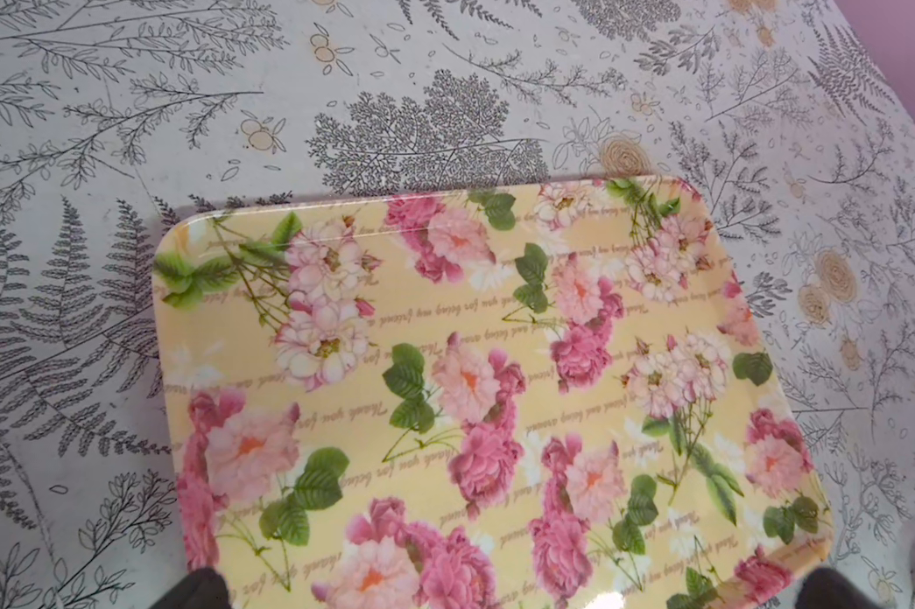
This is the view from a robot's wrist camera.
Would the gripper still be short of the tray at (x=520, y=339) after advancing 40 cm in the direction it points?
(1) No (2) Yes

1

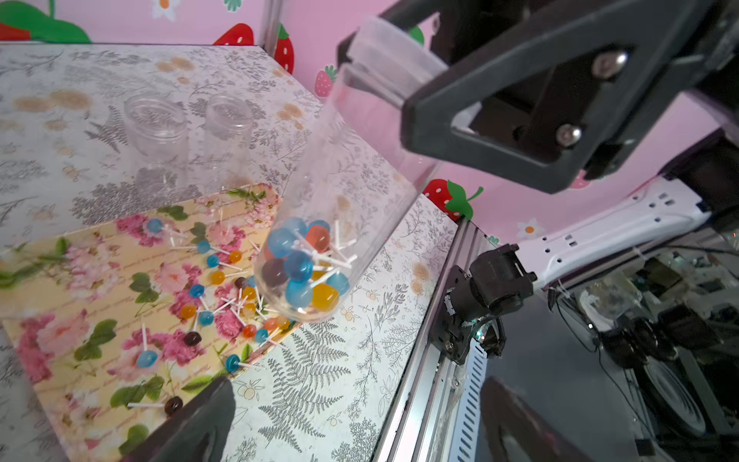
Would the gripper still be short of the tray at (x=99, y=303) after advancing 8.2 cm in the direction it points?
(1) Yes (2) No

1

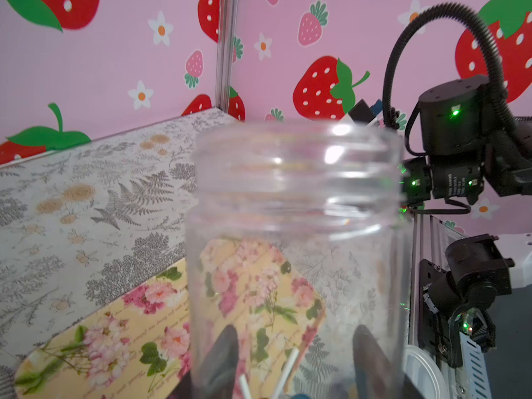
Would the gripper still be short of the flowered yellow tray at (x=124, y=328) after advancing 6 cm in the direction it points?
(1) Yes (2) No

1

